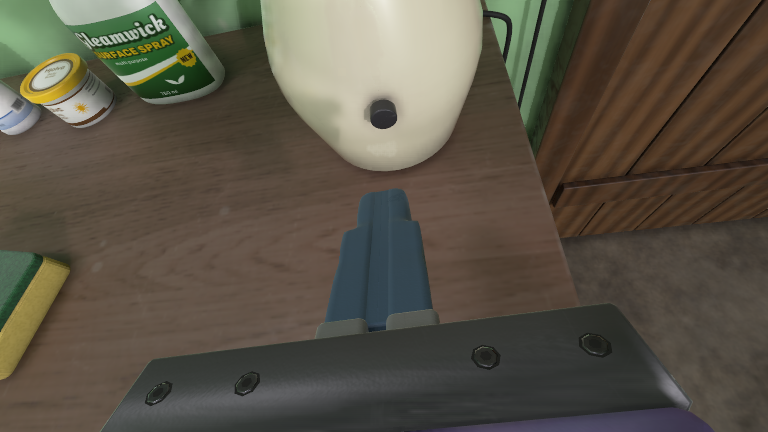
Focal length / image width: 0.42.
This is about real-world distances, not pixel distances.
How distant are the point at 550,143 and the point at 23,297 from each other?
0.703 metres

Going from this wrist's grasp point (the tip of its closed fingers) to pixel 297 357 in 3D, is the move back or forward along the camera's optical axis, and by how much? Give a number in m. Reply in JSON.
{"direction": "back", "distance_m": 0.088}

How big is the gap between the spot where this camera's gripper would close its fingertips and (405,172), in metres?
0.142

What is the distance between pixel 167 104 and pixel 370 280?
414 millimetres

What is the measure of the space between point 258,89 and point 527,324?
15.38 inches

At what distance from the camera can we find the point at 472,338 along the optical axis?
2.41 inches

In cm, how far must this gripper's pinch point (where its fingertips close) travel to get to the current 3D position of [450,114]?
12.1

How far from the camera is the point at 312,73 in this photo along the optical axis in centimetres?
19.5

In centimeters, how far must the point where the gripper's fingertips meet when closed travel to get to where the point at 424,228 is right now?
11.3

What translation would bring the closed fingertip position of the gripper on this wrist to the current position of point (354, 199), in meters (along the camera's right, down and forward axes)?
(-0.027, -0.015, 0.132)

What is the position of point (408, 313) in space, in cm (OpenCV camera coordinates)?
(0.6, 2.3, 8.0)

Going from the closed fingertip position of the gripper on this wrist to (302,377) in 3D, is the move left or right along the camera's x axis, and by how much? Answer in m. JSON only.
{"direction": "left", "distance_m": 0.016}

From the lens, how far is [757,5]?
0.427 metres

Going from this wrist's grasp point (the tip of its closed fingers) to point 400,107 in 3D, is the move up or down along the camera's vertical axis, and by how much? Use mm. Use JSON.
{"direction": "up", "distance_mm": 66}

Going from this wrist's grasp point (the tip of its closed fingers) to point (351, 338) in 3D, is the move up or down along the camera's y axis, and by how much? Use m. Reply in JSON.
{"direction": "down", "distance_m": 0.023}

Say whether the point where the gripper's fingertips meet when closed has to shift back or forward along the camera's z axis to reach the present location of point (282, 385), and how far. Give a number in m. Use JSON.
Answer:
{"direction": "back", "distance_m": 0.093}

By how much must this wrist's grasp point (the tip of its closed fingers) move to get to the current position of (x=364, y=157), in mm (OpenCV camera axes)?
(-17, -46, 108)

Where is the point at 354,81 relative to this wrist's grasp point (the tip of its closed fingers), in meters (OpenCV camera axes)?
(-0.018, -0.077, 0.037)

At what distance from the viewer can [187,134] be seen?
0.362 m

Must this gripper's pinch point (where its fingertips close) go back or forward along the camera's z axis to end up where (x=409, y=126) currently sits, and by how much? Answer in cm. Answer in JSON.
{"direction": "forward", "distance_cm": 6.8}
